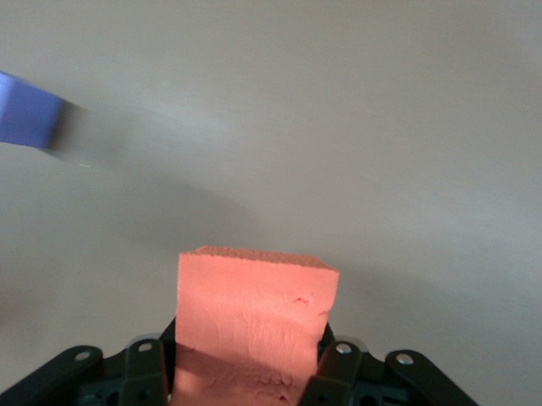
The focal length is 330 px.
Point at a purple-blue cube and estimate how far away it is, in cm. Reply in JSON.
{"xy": [29, 109], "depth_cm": 31.8}
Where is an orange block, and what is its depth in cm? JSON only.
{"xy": [252, 308], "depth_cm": 11.4}
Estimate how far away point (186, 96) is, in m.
0.33
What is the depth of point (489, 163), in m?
0.29
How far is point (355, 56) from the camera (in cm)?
30.1
